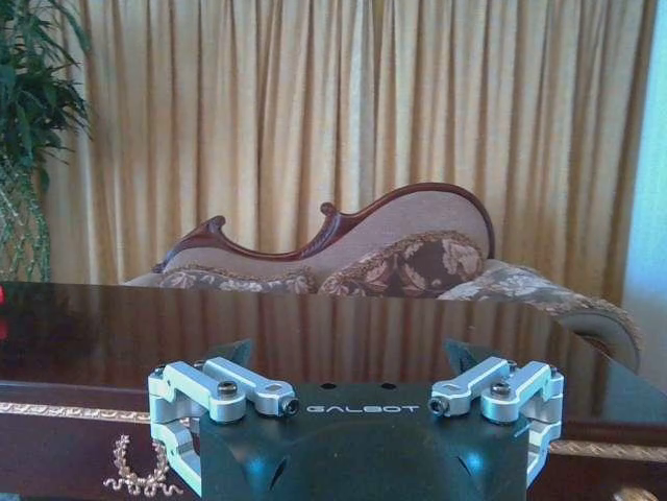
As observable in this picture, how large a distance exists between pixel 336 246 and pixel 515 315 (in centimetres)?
132.6

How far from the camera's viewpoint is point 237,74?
2.48 m

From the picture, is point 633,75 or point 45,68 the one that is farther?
point 633,75

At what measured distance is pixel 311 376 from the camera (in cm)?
49.1

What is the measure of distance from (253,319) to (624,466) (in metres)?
0.52

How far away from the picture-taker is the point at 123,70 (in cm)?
250.3

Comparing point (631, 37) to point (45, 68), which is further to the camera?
point (631, 37)

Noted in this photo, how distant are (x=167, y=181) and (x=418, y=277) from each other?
174.6 cm

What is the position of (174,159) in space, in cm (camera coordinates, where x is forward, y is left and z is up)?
(256.6, 97.6, 59.4)

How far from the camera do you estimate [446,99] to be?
2.42 metres

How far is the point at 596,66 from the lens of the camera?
92.33 inches

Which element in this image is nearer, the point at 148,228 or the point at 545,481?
the point at 545,481

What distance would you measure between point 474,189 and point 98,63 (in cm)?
244.7

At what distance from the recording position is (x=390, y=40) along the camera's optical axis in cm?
240.1

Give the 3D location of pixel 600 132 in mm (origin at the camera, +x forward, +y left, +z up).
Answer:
(2404, -1616, 721)

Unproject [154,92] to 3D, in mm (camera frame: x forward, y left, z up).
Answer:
(2512, 1082, 998)

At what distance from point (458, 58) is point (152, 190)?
2046 millimetres

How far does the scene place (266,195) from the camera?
2.58m

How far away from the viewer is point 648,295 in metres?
1.89

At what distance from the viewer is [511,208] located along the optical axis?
2.47 m

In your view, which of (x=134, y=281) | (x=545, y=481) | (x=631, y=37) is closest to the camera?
(x=545, y=481)

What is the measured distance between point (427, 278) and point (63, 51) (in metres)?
2.12

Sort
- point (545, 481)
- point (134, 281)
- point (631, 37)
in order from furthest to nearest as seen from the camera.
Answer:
point (631, 37)
point (134, 281)
point (545, 481)
